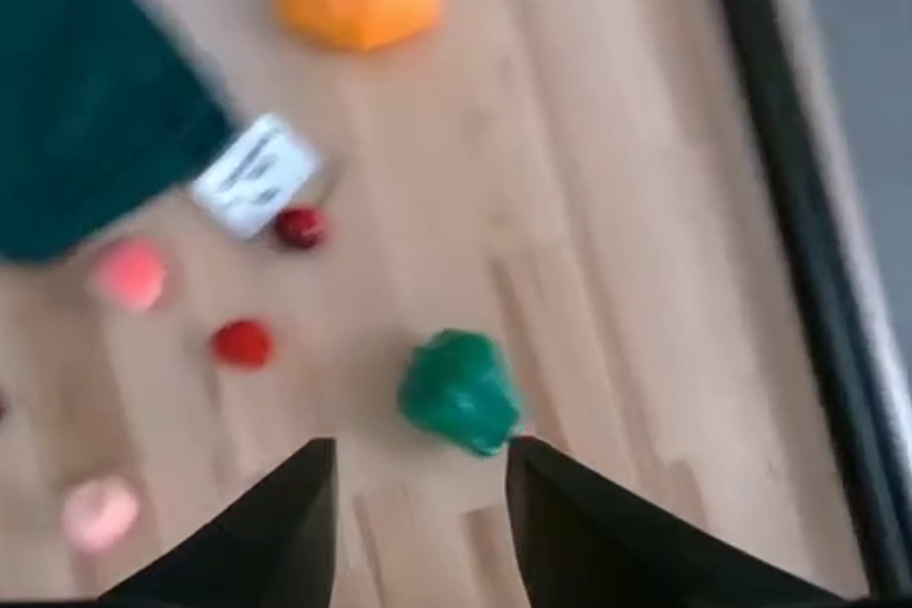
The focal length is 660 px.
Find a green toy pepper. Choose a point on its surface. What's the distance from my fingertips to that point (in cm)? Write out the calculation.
Where the fingertips would meet: pixel (433, 463), depth ≈ 10.9 cm
Green toy pepper: pixel (459, 398), depth ≈ 26.5 cm
Forward = object depth - fingertip depth = 26.5 - 10.9 = 15.6 cm
Right of the fingertips ≈ 2.6 cm
Down from the fingertips ≈ 0.0 cm
Total distance = √(forward² + right² + down²) = √(15.6² + 2.6² + 0.0²) = 15.8 cm
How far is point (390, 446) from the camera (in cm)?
30.7
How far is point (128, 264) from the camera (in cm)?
27.8
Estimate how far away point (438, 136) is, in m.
0.310
